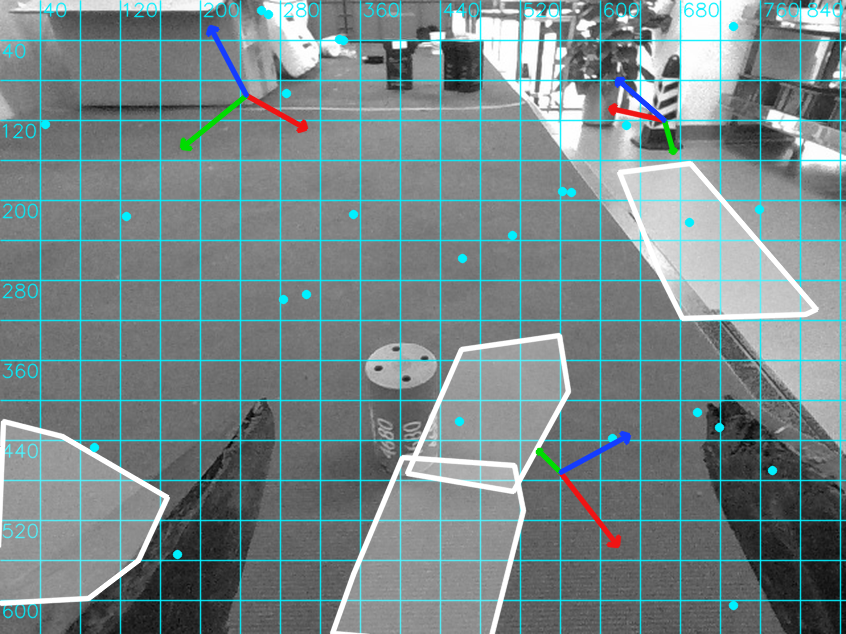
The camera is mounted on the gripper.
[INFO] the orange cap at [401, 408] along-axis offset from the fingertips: 17.1 centimetres.
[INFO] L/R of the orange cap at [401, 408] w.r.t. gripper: Left.
